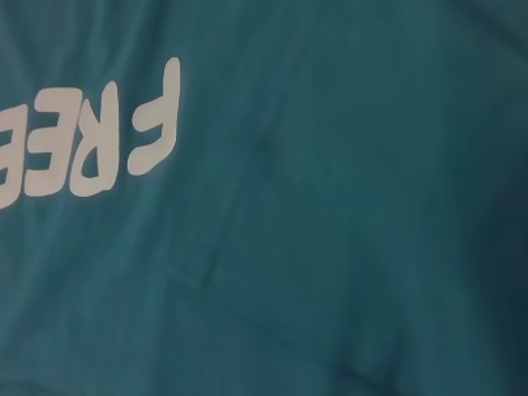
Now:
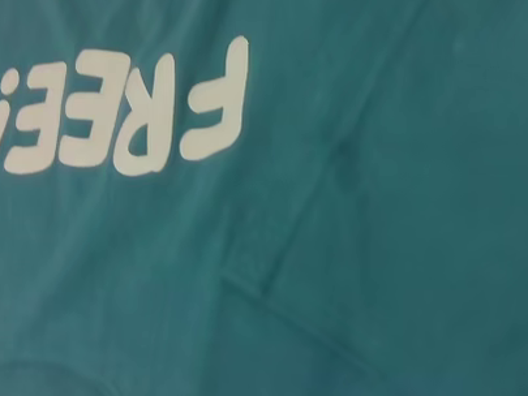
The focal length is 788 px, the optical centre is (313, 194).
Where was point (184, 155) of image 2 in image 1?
[131, 172]
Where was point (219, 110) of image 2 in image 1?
[159, 126]
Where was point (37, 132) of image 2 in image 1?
[4, 170]
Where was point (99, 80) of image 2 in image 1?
[56, 115]
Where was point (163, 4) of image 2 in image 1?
[107, 38]
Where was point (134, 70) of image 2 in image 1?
[85, 102]
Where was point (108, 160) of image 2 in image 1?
[66, 186]
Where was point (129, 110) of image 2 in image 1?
[81, 137]
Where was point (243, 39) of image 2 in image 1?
[175, 59]
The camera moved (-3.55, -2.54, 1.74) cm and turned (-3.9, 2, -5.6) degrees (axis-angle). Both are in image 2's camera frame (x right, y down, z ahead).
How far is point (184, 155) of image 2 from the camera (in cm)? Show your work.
Same point in image 1: (131, 172)
Lens distortion: small
Without the rotation = (131, 172) rotated by (3.9, -2, 5.6) degrees = (107, 98)
Disparity in x = 107 − 184 = -77 px
Pixels from centre = 107 − 313 = -206 px
Depth = (focal length × move right − pixels from centre × move ahead) / disparity = (788 × (-3.55) − (-206) × 1.74) / (-77) = (-2797.4 − (-358.44)) / (-77) = -2438.96 / (-77) = 31.7 cm
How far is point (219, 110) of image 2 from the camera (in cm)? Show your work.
Same point in image 1: (159, 126)
Lens distortion: small
Without the rotation = (159, 126) rotated by (3.9, -2, 5.6) degrees = (139, 55)
Disparity in x = 139 − 219 = -80 px
Pixels from centre = 139 − 313 = -174 px
Depth = (focal length × move right − pixels from centre × move ahead) / disparity = (788 × (-3.55) − (-174) × 1.74) / (-80) = (-2797.4 − (-302.76)) / (-80) = -2494.64 / (-80) = 31.2 cm
